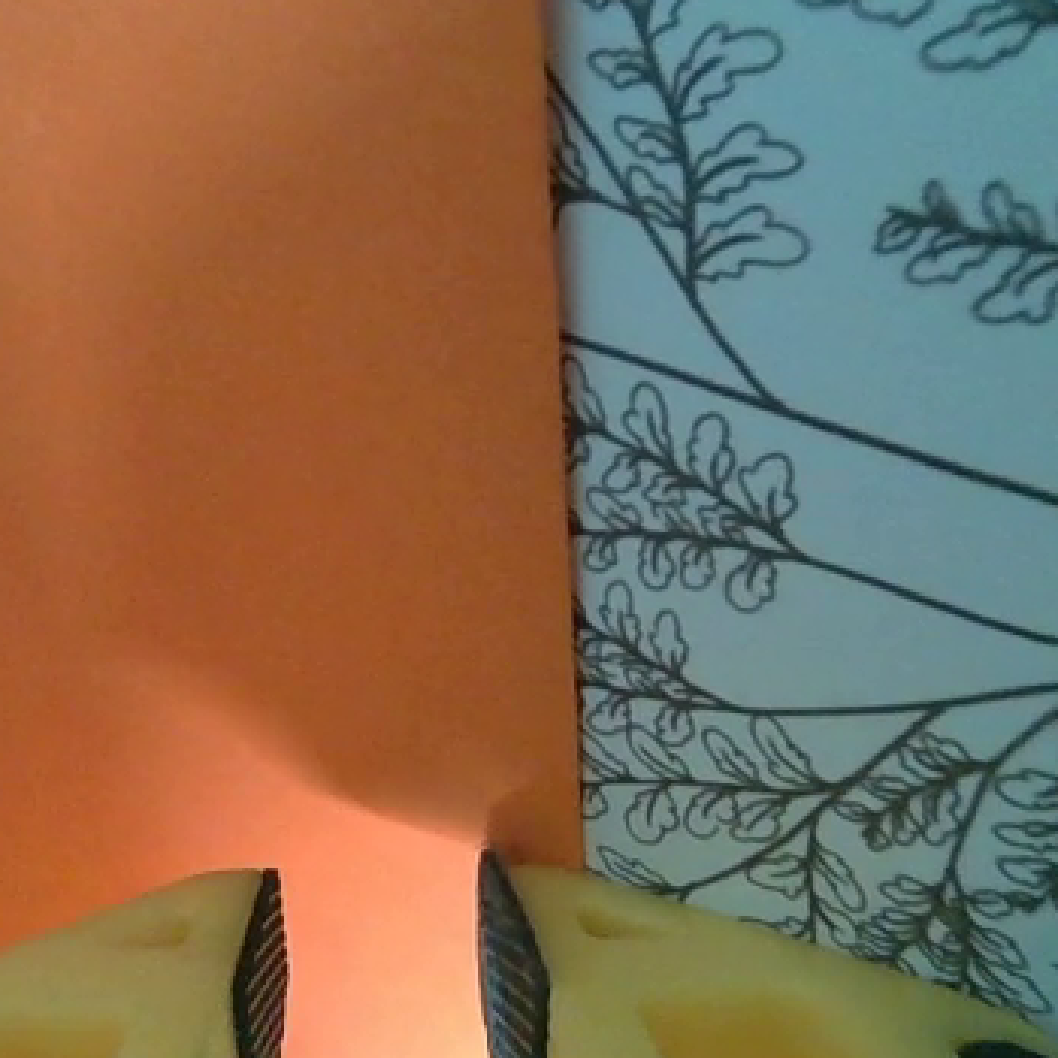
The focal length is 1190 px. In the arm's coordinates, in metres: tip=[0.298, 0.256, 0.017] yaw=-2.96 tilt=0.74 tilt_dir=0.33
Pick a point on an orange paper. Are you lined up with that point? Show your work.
Orange paper: pixel (34, 421)
Going straight down, the gripper lands at: (410, 896)
Gap right in the picture ~ -0.039 m
Gap up in the picture ~ 0.031 m
Picture right, in the arm's axes = (cos(yaw), sin(yaw)) = (cos(-2.96), sin(-2.96)) = (-0.984, -0.181)
Picture up, in the arm's axes = (-sin(yaw), cos(yaw)) = (0.181, -0.984)
Move = gap right * picture right + gap up * picture up = -0.039 * (-0.984, -0.181) + 0.031 * (0.181, -0.984) = (0.044, -0.023) m
New position = tip + move = (0.298, 0.256) + (0.044, -0.023) = (0.342, 0.233) m
Distance to move = sqrt(0.044**2 + (-0.023)**2) = 0.050 m
Lined up (within 0.02 m)? 0.050 >= 0.02, so no
